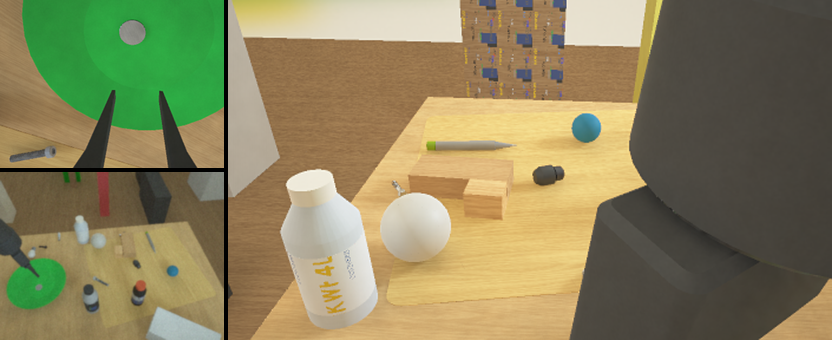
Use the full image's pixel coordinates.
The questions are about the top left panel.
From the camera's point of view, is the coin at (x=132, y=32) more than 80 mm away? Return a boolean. True
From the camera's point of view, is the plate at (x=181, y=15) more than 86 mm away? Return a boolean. True
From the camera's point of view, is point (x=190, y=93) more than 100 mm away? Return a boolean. True
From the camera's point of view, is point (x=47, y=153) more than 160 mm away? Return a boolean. True
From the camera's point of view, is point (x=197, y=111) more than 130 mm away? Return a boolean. True
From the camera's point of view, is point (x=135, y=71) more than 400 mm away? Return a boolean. False
